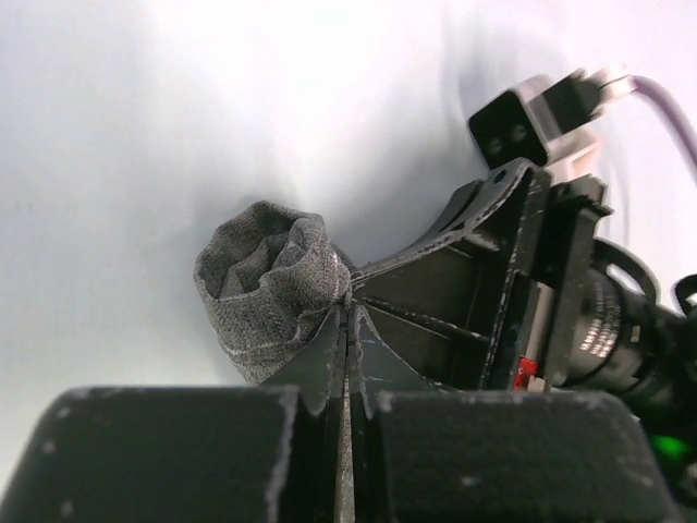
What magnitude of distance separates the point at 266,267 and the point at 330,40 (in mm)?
106

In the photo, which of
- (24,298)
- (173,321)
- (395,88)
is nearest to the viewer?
(24,298)

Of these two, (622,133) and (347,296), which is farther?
(622,133)

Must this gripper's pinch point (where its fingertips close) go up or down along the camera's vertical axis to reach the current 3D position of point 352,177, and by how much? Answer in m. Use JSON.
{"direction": "up", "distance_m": 0.057}

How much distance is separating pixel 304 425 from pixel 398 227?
172 mm

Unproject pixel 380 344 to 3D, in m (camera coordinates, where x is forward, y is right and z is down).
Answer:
(0.106, 0.008, 0.021)

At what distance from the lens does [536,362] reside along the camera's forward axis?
145 mm

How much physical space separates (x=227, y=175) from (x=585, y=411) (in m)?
0.153

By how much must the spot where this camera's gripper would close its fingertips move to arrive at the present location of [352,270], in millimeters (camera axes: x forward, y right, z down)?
(7, 3, -15)

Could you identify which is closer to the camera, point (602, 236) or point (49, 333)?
point (49, 333)

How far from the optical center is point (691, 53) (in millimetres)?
378

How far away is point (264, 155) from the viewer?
17.1 centimetres

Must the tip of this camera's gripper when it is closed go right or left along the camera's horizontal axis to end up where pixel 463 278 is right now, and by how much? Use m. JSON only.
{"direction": "right", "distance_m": 0.046}

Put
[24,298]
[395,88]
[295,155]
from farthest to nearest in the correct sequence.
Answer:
[395,88]
[295,155]
[24,298]

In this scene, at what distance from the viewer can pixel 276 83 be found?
0.563 feet

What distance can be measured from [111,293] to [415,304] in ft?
0.348

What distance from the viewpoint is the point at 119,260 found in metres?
0.145

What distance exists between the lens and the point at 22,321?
131 mm

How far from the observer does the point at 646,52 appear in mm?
335

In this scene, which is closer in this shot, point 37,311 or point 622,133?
point 37,311

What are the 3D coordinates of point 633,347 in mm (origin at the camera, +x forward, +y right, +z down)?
(167, 114, 34)

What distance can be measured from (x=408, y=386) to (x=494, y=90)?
0.214 metres

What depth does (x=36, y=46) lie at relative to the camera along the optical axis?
0.426 ft

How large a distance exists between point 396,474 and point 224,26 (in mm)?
173

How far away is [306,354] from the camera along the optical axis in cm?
10.0

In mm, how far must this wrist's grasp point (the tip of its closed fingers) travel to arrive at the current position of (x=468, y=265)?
53

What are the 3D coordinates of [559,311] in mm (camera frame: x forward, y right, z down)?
(148, 75, 17)
